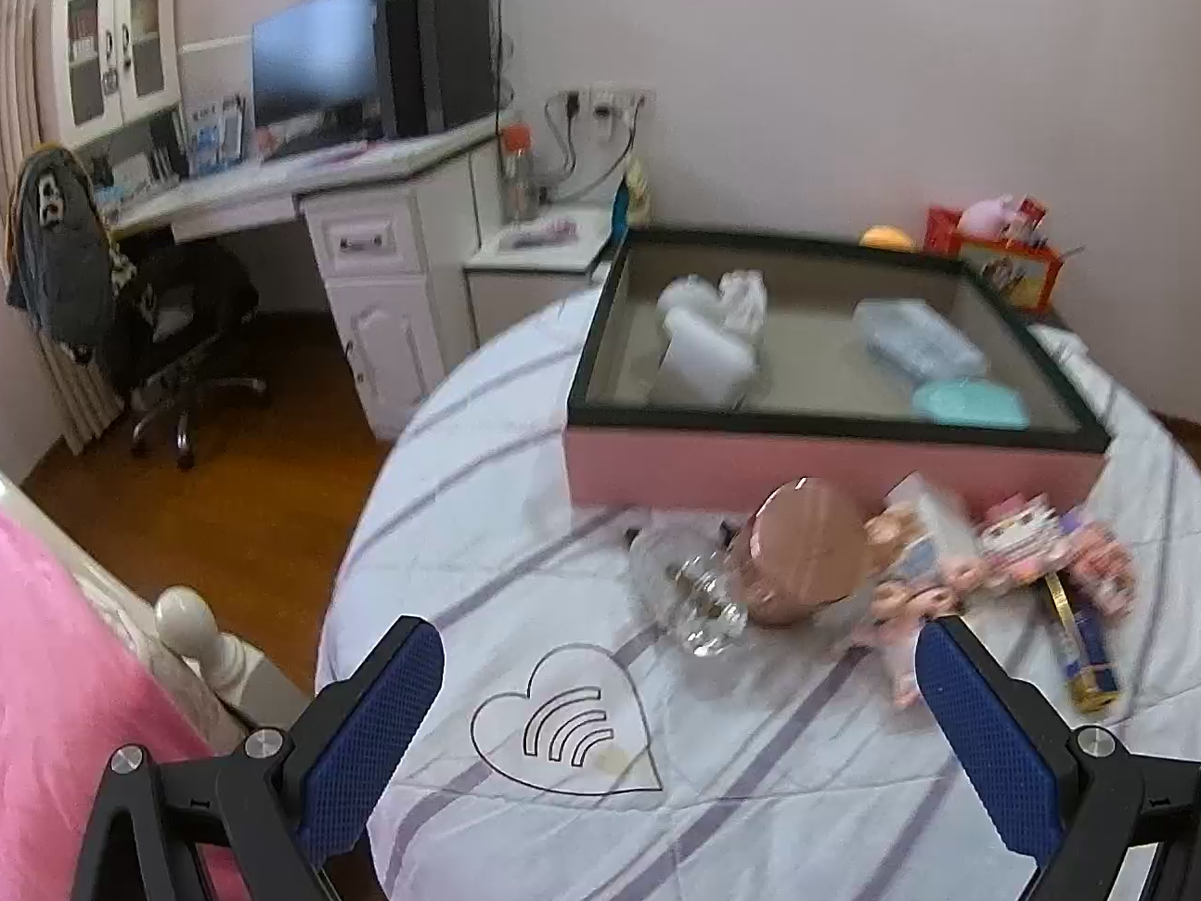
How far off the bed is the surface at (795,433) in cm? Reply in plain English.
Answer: It's 4.7 cm up.
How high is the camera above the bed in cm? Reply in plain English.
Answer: It's 19.6 cm up.
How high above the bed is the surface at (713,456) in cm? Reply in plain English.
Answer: It's 3.2 cm up.
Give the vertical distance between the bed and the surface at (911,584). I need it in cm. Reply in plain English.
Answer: Its height is 2.9 cm.
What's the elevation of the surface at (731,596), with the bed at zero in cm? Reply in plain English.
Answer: It's 1.8 cm up.
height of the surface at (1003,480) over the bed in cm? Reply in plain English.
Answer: It's 2.6 cm up.
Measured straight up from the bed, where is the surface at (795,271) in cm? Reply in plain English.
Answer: Its height is 2.9 cm.
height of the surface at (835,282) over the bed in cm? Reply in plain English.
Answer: It's 2.3 cm up.
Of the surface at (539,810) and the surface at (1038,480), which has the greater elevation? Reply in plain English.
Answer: The surface at (1038,480) is higher.
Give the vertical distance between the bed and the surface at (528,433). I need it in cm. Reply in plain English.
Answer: It's 0.0 cm up.
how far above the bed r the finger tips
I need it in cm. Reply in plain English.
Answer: The tips are 8.4 cm up.
